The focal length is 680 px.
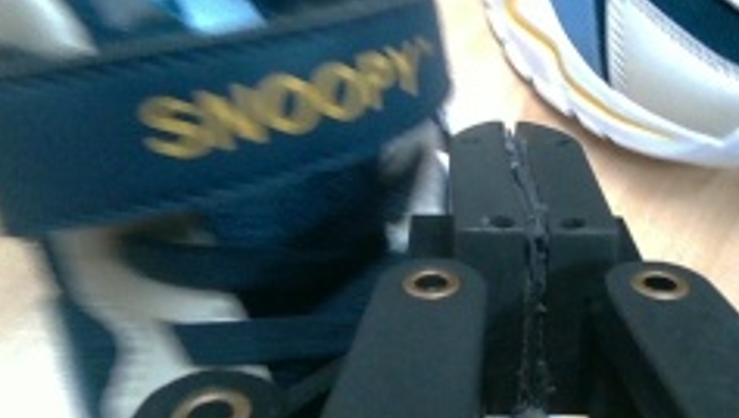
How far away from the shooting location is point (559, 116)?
221 millimetres

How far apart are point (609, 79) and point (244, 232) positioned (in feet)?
0.458

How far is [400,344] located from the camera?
66 millimetres

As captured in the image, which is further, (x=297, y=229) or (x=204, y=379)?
(x=297, y=229)

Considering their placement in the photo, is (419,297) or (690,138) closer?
(419,297)

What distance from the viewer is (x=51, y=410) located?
0.153 metres

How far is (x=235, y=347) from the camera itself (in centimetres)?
9.0

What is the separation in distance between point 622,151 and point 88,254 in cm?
17.1

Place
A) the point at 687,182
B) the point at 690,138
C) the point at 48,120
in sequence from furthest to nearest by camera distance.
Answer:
the point at 687,182 → the point at 690,138 → the point at 48,120

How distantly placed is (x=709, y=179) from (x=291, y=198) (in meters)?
0.172

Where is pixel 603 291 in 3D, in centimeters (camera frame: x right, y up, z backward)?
(2.7, -0.9, -7.4)

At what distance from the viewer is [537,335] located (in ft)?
0.273

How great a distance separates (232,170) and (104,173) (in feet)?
0.048

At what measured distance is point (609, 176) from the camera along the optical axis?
211 mm

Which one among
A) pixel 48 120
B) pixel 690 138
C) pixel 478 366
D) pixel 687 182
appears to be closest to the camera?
pixel 478 366

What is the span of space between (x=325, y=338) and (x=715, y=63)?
146 millimetres

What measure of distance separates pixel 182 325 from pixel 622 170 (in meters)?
0.164

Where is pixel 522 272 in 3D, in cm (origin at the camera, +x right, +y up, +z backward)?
(1.9, -0.8, -8.3)

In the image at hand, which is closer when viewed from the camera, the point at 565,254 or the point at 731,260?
the point at 565,254

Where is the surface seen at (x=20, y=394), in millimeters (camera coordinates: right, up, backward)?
(-73, -39, -154)

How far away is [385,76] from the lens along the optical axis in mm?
97

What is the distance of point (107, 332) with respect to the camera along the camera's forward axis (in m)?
0.092

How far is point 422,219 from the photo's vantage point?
9.3 cm
